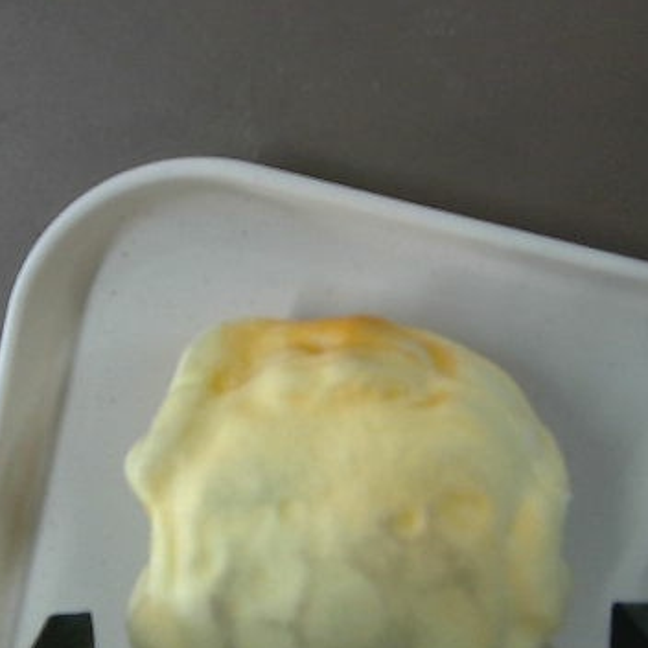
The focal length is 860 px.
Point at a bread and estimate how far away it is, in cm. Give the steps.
Pixel: (350, 485)
Edge pixels: (152, 541), (561, 537)
Apparent span = sqrt((561 - 152)^2 + (541 - 537)^2) = 409 px
Real span ≈ 6.0 cm
Distance = focal length * real span / apparent span = 860 * 6.0 / 409 = 12.6 cm
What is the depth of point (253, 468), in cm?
12.2
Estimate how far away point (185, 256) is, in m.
0.153
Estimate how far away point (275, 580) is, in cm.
12.1
